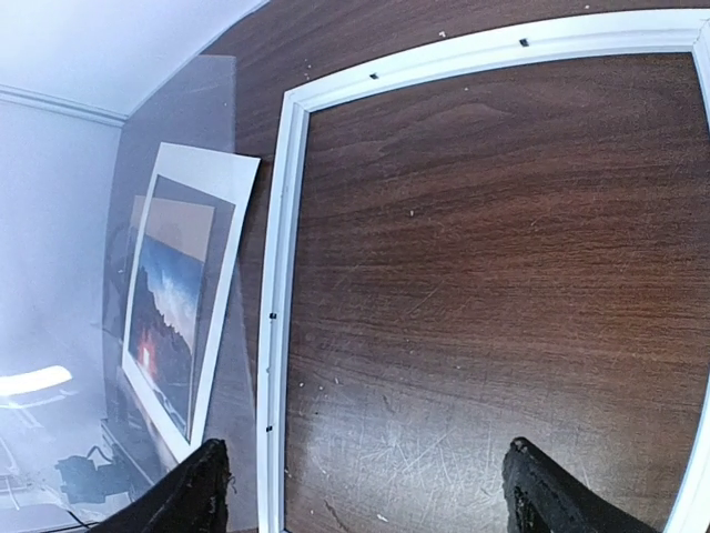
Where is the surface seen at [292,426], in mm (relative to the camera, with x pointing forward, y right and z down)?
(297, -58, 138)

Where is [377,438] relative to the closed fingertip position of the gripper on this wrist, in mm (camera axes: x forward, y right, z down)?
(153, 10, 67)

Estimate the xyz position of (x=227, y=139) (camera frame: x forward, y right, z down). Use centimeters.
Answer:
(38.9, -14.9, -14.0)

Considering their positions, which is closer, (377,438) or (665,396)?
(665,396)

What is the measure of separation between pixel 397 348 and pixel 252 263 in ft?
0.553

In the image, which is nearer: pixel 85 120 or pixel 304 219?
pixel 304 219

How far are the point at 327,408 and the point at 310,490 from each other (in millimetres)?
85

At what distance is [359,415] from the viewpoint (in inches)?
10.09

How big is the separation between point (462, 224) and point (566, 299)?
76mm

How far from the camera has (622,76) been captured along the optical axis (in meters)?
0.160

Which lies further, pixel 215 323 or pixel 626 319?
pixel 215 323

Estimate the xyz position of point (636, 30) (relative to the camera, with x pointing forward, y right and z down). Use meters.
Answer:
(0.148, 0.161, -0.136)

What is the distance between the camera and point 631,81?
0.517 ft

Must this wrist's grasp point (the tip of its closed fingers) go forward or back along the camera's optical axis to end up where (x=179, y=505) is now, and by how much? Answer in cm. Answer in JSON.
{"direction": "back", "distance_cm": 2.9}

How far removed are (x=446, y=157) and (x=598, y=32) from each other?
12.9 centimetres

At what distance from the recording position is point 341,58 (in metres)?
0.293

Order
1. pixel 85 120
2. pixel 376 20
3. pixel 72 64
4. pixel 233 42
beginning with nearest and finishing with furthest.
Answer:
pixel 376 20 < pixel 233 42 < pixel 72 64 < pixel 85 120

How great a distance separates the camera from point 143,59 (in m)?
0.516

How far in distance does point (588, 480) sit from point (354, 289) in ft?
0.650

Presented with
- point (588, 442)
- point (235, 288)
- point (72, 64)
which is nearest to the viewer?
point (588, 442)

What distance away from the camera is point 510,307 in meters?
0.199

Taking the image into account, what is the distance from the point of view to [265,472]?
0.296 m

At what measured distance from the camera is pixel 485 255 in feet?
0.692

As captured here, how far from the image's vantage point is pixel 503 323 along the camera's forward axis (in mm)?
201

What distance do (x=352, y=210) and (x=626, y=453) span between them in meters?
0.239

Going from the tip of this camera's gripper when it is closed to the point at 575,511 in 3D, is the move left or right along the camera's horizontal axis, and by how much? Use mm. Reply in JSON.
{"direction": "right", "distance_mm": 40}

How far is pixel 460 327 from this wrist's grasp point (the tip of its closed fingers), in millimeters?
139
